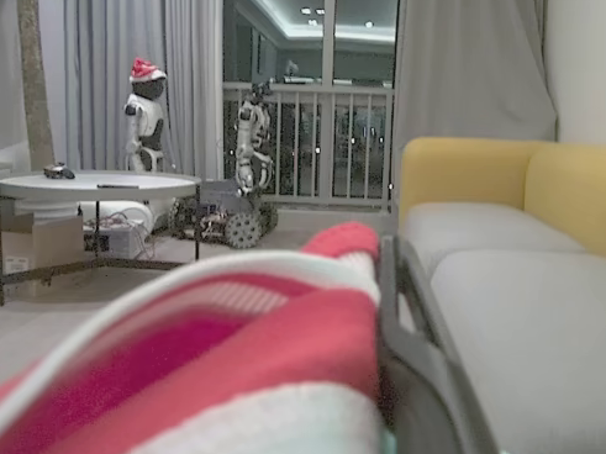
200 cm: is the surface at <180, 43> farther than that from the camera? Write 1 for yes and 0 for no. 1
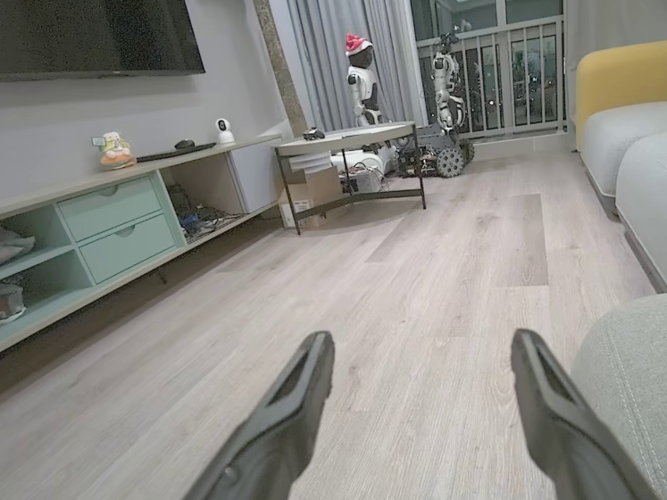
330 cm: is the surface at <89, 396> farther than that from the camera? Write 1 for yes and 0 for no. 0
